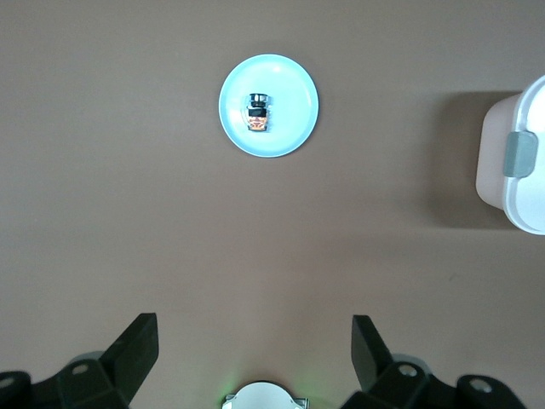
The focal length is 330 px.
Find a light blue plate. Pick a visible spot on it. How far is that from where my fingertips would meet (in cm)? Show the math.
Where the fingertips would meet: at (254, 333), depth ≈ 16.4 cm
Light blue plate: at (275, 76), depth ≈ 61.5 cm
Forward = object depth − fingertip depth = 61.5 − 16.4 = 45.1 cm
Right of the fingertips ≈ 1.1 cm
Down from the fingertips ≈ -30.8 cm
Distance = √(forward² + right² + down²) = √(45.1² + 1.1² + (-30.8)²) = 54.6 cm
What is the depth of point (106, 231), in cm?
70.1
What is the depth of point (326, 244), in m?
0.68
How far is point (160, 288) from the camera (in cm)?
71.8
